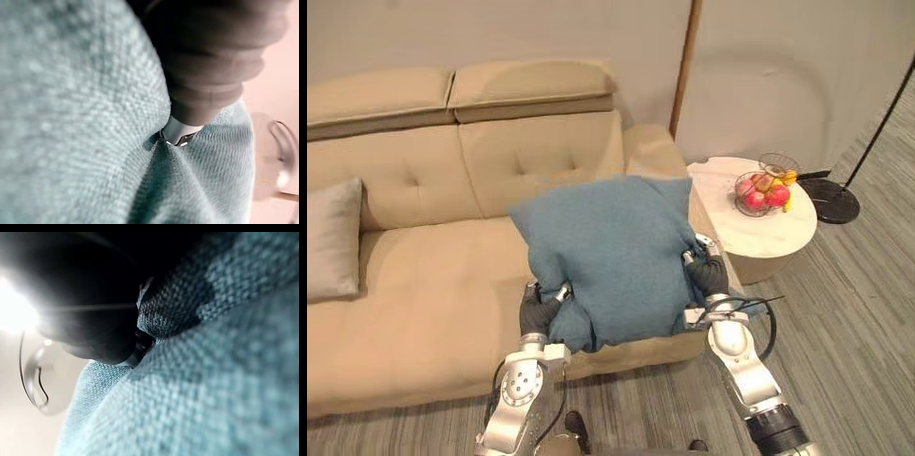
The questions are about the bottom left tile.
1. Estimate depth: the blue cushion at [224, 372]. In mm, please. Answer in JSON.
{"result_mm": 47}
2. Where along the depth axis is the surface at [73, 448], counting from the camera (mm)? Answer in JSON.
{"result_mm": 80}
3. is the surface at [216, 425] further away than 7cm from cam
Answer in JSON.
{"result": false}
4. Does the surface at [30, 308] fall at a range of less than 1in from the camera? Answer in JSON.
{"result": false}
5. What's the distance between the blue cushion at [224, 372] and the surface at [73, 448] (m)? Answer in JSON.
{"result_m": 0.09}
